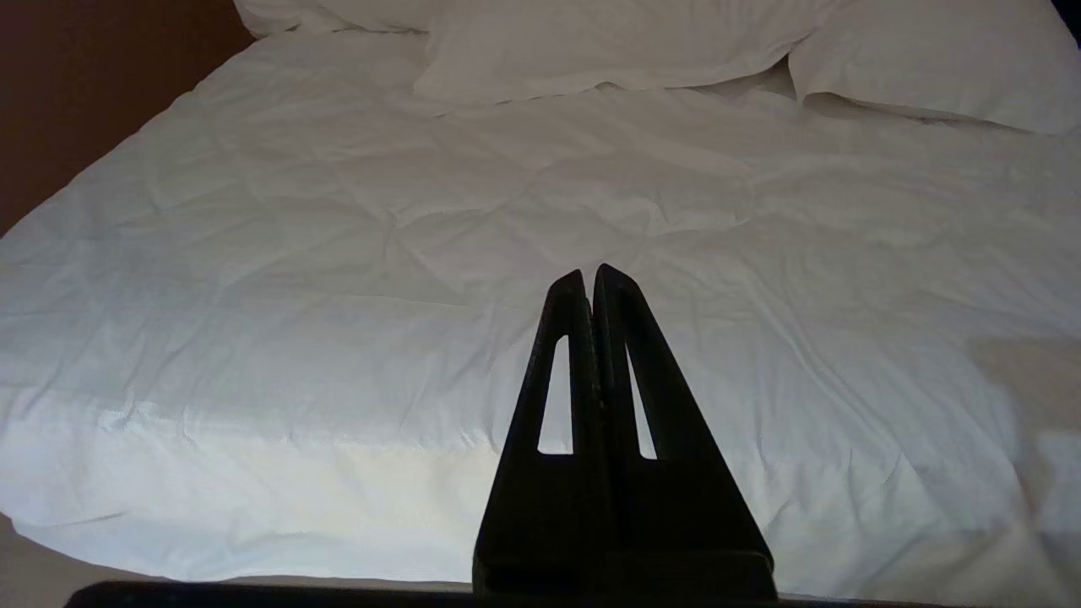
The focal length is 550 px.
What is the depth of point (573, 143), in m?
0.807
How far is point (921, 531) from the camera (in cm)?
47.3
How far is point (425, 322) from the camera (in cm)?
55.3
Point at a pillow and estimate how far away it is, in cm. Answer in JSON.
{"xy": [516, 49], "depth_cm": 90.4}
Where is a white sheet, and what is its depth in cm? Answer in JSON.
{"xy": [275, 279], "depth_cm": 60.2}
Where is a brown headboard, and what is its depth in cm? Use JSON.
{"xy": [103, 57], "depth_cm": 163.1}
